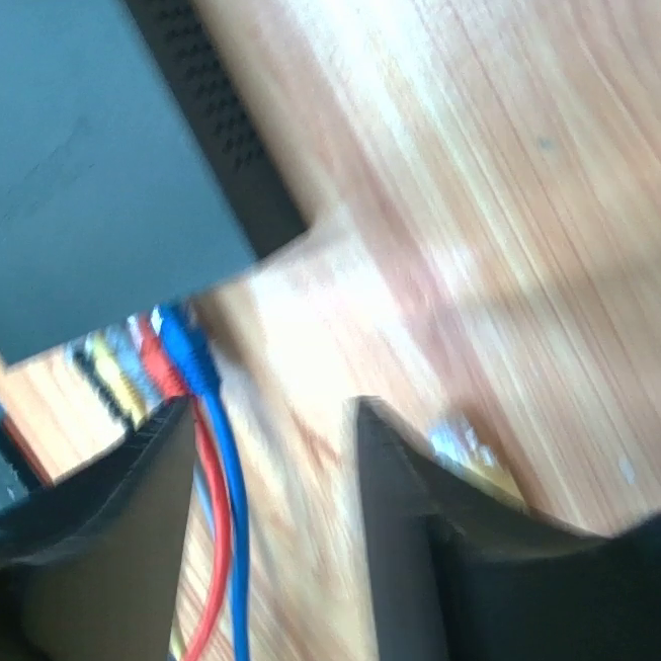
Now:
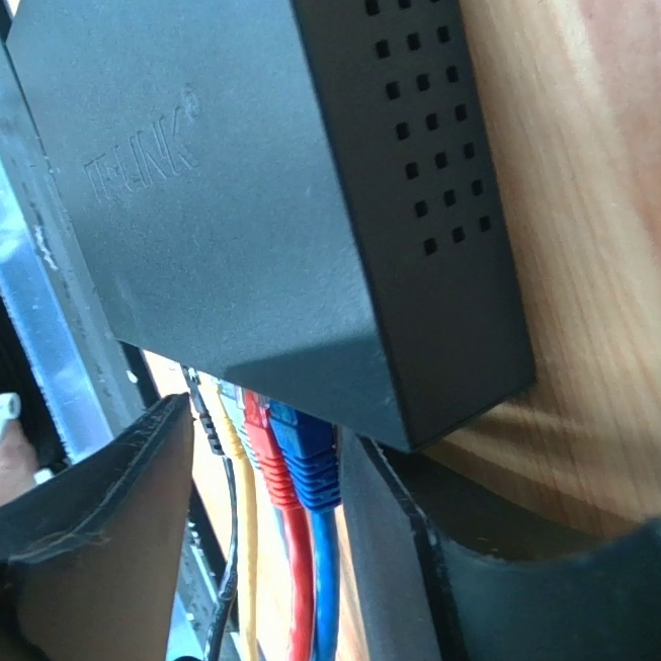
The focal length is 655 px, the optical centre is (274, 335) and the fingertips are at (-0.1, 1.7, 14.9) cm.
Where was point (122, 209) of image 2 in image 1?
[22, 240]
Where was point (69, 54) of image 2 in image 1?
out of view
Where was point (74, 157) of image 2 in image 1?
out of view
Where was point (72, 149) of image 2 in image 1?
out of view
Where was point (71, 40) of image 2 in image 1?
out of view
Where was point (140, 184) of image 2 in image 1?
[39, 208]
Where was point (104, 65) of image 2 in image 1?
out of view
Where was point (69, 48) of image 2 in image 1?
out of view
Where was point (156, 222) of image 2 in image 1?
[56, 236]
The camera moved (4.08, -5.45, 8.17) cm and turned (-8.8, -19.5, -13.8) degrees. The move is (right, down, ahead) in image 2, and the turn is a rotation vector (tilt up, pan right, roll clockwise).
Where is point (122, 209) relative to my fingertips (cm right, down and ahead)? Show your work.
Same point in image 1: (22, 240)
Lens distortion: small
With the camera's turn undone = (22, 240) rotated by (8.8, 19.5, 13.8) degrees = (290, 113)
Parallax in x = 290 - 122 = 168 px
Pixels from centre = 290 - 274 = 16 px
Depth = (focal length * move right - pixels from centre * move ahead) / parallax = (655 * 4.08 - 16 * 8.17) / 168 = (2672.4 - 130.72) / 168 = 2541.68 / 168 = 15.1 cm
Right of the camera = (x - centre x) * depth / focal length = (122 - 274) * 15.1 / 655 = -3.5 cm
Down from the camera = (y - centre y) * depth / focal length = (209 - 335) * 15.1 / 655 = -2.9 cm
From the fingertips = (right, down, depth) - fingertips = (-3.5, -2.9, 15.1) - (-0.1, 1.7, 14.9) = (-3.4, -4.6, 0.2) cm
If I closed now, would that point be between the fingertips? no
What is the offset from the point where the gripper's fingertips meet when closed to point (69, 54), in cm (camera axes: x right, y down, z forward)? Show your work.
Same point in image 1: out of view, so can't triangulate
Depth: about 14.7 cm
Right of the camera = (x - centre x) * depth / focal length = (69 - 274) * 14.7 / 655 = -4.6 cm
Down from the camera = (y - centre y) * depth / focal length = (54 - 335) * 14.7 / 655 = -6.3 cm
From the fingertips = (right, down, depth) - fingertips = (-4.6, -6.3, 14.7) - (-0.1, 1.7, 14.9) = (-4.5, -8.0, -0.2) cm
If I closed now, would that point be between the fingertips? no
